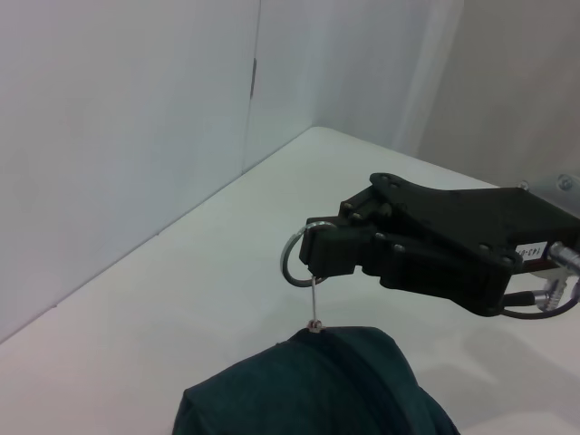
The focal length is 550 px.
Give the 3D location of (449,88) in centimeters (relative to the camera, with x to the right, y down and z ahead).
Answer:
(41.6, -33.3, 140.4)

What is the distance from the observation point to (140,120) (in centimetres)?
46.0

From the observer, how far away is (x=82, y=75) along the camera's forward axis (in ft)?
1.26

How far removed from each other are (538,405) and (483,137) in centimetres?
105.0

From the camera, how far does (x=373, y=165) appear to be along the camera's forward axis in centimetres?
76.2

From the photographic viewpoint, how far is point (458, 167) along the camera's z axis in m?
1.48

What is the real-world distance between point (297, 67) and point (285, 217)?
19.6cm

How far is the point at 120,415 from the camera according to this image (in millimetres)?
394

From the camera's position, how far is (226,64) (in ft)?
1.77

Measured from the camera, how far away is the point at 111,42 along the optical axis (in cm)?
39.4

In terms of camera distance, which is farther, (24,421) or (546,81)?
(546,81)

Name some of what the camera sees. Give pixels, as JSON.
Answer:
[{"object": "bag", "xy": [316, 385]}]

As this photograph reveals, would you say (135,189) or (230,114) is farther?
(230,114)

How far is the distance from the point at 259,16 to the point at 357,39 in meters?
0.30

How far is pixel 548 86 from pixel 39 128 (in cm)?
122.2

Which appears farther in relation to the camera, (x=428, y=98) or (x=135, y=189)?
(x=428, y=98)

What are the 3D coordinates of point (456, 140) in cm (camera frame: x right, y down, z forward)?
(44.9, -21.0, 145.2)

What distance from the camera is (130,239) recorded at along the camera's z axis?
1.712 feet
